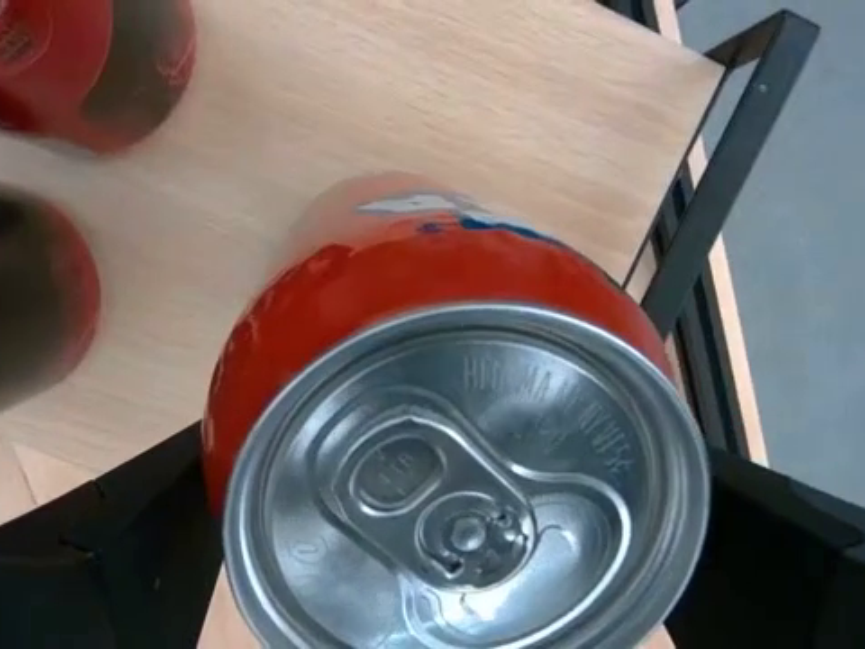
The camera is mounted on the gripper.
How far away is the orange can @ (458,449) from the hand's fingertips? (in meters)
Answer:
0.039 m
